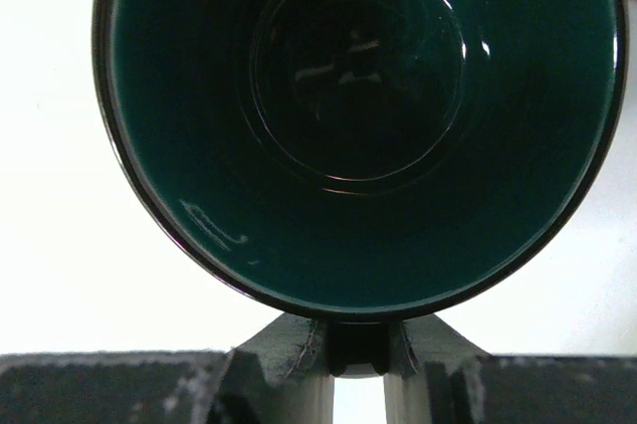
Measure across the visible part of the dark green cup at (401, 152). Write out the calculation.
Actual size ≈ 10.0 cm
Edges: (117, 152), (605, 152)
Apparent size = 605 - 117 = 488 px
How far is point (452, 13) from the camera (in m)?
0.140
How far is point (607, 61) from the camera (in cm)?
9.0
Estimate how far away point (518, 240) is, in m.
0.097
